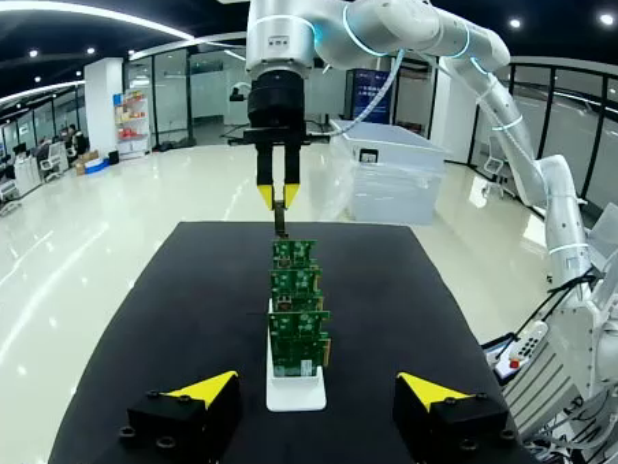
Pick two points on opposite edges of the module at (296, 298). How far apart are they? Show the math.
Physical size ≈ 18.9 cm
Edge pixels: (294, 242), (301, 376)
Size in pixels = √((301 - 294)² + (376 - 242)²) = 134 px
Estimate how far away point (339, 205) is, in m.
2.658
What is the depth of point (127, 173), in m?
3.860
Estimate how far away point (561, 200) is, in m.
0.553
